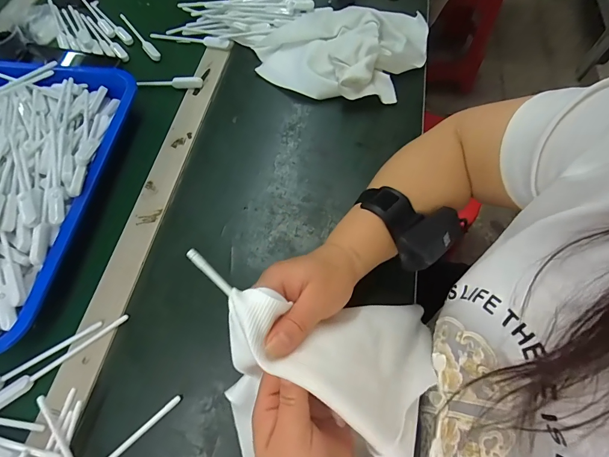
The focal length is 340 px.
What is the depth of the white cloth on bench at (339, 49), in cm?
50.7
